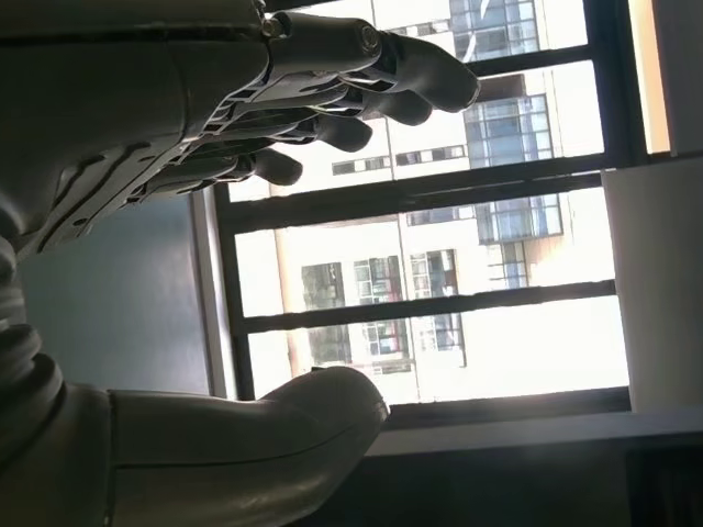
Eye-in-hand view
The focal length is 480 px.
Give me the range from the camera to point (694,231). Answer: 1.71 metres
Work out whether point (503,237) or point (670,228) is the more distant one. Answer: point (503,237)
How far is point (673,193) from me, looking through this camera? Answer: 1.74 metres
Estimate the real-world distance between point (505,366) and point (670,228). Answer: 0.81 metres
